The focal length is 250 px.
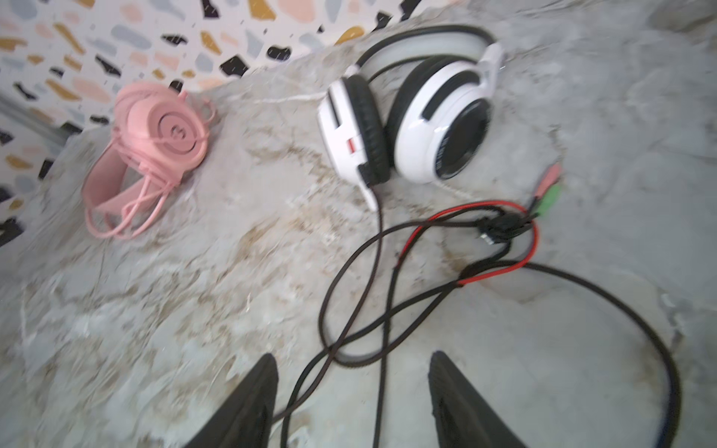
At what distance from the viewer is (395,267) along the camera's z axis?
23.4 cm

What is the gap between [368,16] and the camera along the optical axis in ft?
1.398

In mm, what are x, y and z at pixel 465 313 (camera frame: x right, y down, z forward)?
(91, 69, 203)

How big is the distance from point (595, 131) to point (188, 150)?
490 millimetres

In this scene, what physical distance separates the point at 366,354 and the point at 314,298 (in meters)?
0.070

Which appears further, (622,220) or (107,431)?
(107,431)

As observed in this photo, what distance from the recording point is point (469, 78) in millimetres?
189

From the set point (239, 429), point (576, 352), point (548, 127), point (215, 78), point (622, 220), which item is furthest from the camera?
point (215, 78)

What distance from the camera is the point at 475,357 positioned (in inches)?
7.47

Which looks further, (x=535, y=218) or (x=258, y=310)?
(x=258, y=310)

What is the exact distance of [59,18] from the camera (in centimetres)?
43.4

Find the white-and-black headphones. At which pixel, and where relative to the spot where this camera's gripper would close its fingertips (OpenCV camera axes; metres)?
(419,116), offset (0.051, -0.124, 0.093)

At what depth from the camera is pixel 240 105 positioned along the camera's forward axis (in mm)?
440

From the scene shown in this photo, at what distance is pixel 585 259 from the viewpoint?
0.638 feet

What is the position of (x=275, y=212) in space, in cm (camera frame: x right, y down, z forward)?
(-9.6, -1.0, 31.2)

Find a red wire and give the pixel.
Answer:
(502,271)

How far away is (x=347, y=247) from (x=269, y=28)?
41.5 cm

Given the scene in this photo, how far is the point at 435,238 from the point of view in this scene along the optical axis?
236 millimetres

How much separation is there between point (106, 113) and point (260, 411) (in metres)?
0.821
